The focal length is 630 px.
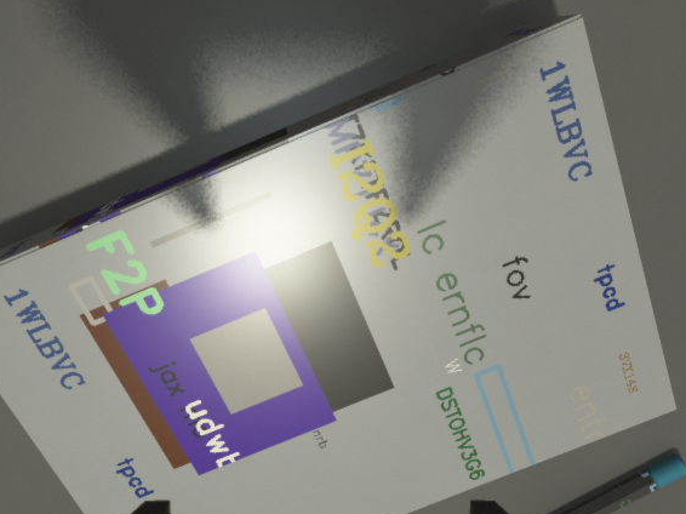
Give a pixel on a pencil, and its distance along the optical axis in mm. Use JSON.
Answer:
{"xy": [610, 501], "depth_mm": 263}

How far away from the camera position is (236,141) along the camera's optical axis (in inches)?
8.19

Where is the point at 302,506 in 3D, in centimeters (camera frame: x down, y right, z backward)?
(8.9, -1.4, -22.2)

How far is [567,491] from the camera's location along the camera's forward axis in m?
0.269

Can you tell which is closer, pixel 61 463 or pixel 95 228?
pixel 95 228

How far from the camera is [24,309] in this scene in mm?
189

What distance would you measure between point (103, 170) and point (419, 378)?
12.6 centimetres

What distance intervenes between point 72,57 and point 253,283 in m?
0.090

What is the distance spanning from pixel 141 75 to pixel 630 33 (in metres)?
0.159

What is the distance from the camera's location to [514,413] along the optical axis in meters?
0.218

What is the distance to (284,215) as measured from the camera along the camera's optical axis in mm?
188

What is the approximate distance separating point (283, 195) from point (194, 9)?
6.5cm

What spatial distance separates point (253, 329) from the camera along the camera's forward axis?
19.8 cm

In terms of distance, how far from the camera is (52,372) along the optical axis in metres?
0.196

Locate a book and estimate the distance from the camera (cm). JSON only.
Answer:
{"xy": [337, 310], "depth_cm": 19.9}

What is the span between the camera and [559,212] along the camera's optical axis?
0.196 metres

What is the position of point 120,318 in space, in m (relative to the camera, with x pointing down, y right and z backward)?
(0.019, -0.069, -0.193)
